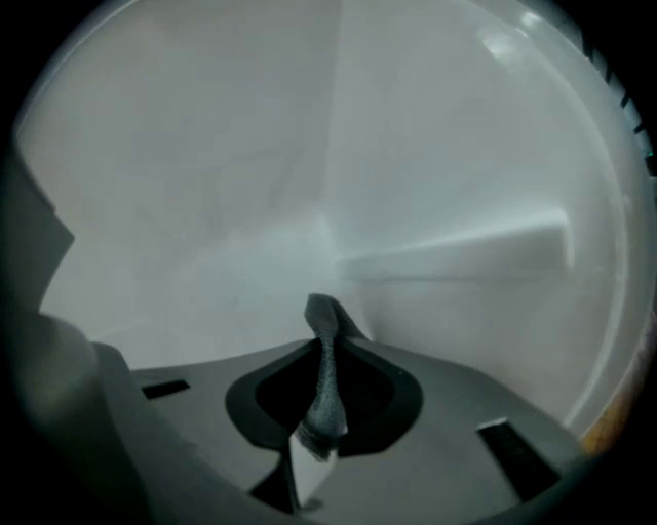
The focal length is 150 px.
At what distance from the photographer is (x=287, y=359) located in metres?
0.069

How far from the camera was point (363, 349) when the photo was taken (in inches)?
3.13

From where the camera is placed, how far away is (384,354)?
2.87 inches

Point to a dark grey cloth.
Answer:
(325,359)

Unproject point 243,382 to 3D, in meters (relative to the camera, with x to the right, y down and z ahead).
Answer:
(-0.033, 0.049, 0.048)

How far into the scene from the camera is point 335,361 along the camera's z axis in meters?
0.092

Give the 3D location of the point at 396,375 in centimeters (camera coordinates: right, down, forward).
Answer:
(3.0, 4.9, 5.4)

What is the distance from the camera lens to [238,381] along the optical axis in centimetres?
4.7

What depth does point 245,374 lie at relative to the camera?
5.2cm

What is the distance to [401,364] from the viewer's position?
0.201ft

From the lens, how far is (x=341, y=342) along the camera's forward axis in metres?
0.090

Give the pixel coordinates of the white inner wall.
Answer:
[236,185]
